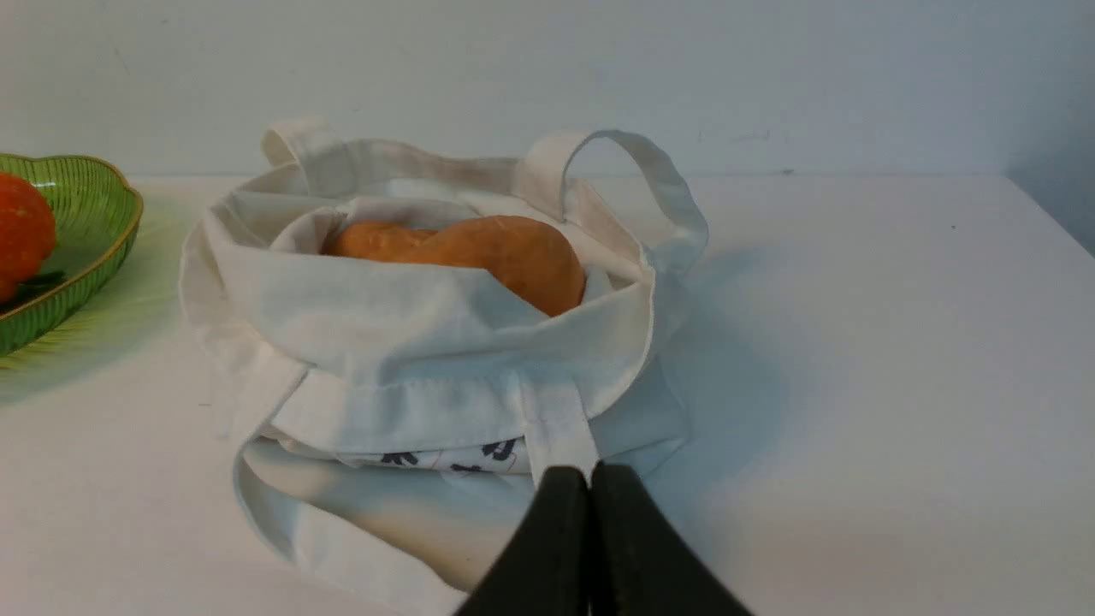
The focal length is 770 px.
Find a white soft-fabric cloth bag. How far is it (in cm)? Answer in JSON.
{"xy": [393, 364], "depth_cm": 28.4}
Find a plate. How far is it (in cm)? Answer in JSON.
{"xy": [97, 206], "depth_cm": 51.1}
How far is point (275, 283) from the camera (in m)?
0.30
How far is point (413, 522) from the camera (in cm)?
32.4
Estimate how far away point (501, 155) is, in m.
0.61
